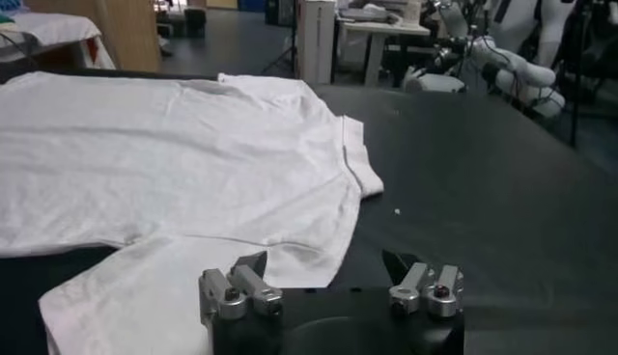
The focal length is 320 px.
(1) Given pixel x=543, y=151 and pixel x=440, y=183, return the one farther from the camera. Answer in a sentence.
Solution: Out of pixel x=543, y=151 and pixel x=440, y=183, the one further from the camera is pixel x=543, y=151.
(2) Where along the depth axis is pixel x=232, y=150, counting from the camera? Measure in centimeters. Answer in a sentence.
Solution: The camera sees pixel x=232, y=150 at a depth of 40.1 centimetres.
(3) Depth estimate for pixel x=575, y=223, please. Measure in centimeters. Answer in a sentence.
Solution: In camera coordinates, pixel x=575, y=223 has a depth of 32.9 centimetres.
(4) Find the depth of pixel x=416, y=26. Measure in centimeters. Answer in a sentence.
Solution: Pixel x=416, y=26 appears at a camera distance of 131.3 centimetres.
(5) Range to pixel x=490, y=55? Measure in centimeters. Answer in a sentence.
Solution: The depth of pixel x=490, y=55 is 142.3 centimetres.
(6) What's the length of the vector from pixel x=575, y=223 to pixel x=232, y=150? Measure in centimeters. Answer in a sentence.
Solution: The 3D distance between pixel x=575, y=223 and pixel x=232, y=150 comes to 39.2 centimetres.
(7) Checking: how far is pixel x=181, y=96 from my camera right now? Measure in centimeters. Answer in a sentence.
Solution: The camera is separated from pixel x=181, y=96 by 53.4 centimetres.
